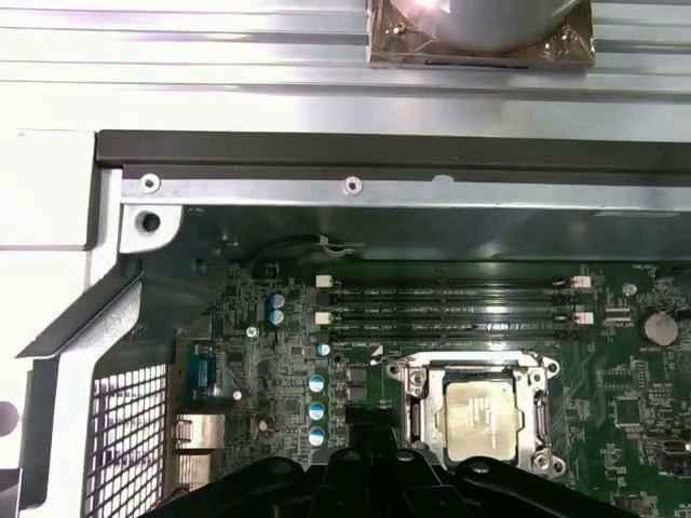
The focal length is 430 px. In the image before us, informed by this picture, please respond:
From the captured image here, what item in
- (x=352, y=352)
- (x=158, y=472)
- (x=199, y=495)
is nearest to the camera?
(x=199, y=495)

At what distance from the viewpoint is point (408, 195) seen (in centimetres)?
10.9

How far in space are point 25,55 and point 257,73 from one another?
15.3cm

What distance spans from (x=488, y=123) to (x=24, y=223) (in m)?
0.281

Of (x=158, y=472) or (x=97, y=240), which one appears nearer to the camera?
(x=97, y=240)

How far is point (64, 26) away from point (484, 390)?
0.360 m

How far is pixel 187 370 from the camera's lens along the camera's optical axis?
9.18 inches

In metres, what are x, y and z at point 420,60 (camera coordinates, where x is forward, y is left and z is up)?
(0.303, -0.054, 0.145)

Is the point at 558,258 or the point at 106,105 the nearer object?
the point at 558,258

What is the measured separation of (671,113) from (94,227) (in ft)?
1.212

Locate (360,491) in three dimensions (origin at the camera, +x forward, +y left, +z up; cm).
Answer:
(9.5, -0.3, -5.1)

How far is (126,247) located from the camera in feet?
0.347

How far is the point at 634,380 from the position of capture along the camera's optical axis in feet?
0.840

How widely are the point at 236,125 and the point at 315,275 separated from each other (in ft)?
0.383

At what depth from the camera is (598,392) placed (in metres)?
0.254

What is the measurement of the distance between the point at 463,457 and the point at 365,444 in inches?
5.43

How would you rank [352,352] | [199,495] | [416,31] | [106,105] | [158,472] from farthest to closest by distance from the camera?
[416,31]
[106,105]
[352,352]
[158,472]
[199,495]

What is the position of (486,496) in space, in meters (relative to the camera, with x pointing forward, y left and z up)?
(0.103, -0.034, -0.057)

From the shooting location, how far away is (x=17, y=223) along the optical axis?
0.101 m

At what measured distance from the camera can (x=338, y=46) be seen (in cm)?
30.1

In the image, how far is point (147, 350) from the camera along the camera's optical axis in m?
0.187

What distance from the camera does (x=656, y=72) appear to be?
0.308 metres

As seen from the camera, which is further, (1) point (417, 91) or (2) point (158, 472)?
(1) point (417, 91)
